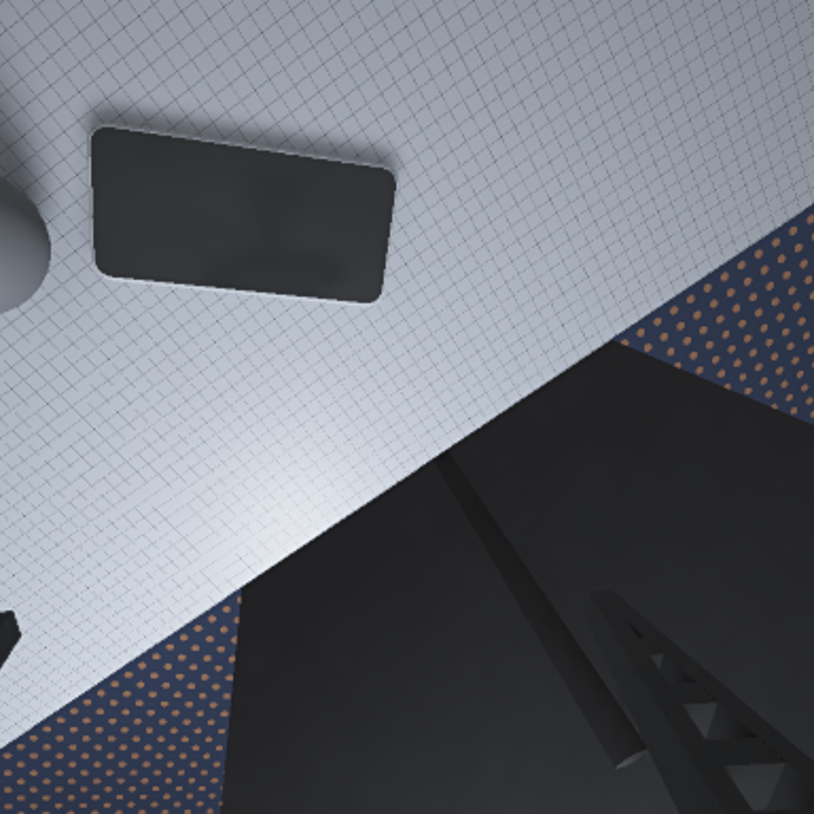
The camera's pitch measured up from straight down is 24 deg.
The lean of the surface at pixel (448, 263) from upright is 90 deg.
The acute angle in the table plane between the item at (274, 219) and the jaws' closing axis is 8 deg.
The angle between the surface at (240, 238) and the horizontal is 0 deg.
